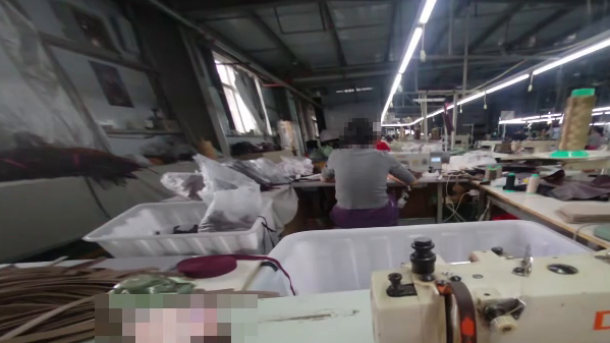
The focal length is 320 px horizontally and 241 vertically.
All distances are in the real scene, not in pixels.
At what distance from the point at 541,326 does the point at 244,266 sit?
0.825 metres

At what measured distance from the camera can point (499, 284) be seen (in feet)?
0.571

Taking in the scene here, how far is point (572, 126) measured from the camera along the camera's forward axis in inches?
17.96

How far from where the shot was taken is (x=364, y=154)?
1.771 metres

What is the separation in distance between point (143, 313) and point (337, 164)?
64.06 inches

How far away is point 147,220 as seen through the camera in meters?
1.892

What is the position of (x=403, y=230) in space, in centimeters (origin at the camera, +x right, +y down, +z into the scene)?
(35.6, 27.4, 113.3)

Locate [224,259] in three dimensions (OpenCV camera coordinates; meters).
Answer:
(-0.225, 0.323, 0.932)

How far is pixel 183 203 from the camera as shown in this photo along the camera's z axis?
2.015m

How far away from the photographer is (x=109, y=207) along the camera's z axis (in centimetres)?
356.3

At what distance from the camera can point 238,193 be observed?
1.786 meters

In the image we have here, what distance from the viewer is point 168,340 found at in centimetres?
31.4

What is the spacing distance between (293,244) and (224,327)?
0.806 meters

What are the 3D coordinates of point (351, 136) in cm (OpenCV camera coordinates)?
(29.3, -28.2, 212.1)

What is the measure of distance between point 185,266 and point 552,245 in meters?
1.114

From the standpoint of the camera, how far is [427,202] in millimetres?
2462
